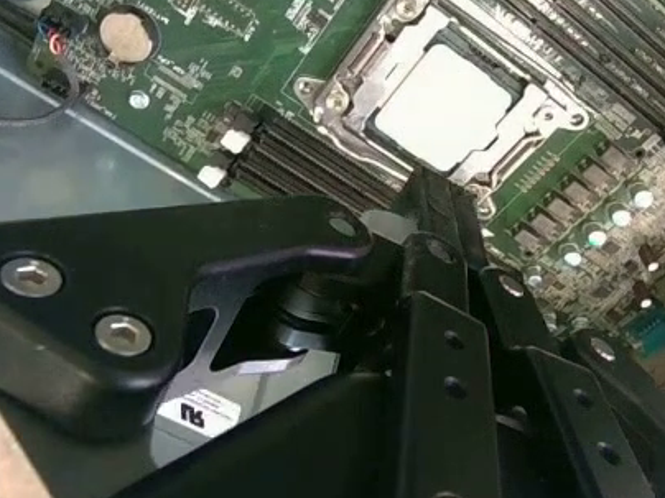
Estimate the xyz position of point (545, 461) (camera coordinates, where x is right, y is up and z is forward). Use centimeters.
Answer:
(2.8, -2.8, 8.3)

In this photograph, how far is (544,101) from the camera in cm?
24.9

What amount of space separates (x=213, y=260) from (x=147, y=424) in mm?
24

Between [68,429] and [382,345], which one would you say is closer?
[68,429]

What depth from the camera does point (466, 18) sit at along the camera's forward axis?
236 millimetres

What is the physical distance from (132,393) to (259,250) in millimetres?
33

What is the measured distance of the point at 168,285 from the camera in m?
0.08

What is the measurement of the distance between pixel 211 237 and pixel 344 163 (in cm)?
18.9

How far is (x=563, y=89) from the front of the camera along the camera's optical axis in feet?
0.82

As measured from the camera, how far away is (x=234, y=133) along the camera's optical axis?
263 mm

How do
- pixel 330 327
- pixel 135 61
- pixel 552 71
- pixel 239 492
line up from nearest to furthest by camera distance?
pixel 239 492 < pixel 330 327 < pixel 552 71 < pixel 135 61

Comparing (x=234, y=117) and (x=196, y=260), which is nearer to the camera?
(x=196, y=260)

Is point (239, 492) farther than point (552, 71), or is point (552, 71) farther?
point (552, 71)

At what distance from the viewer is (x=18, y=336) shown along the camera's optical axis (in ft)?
0.22

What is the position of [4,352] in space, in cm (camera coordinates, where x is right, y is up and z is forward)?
(-3.3, -1.1, 7.0)

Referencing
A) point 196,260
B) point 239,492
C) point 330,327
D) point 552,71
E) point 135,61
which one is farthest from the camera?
point 135,61

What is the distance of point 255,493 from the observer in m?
0.07

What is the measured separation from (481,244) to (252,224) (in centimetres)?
5.6

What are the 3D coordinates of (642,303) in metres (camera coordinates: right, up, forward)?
(0.145, -0.026, 0.294)

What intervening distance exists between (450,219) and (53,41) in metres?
0.18

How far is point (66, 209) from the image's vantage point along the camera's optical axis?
242 millimetres

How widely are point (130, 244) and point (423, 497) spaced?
0.05 m

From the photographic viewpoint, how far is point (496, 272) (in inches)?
4.98
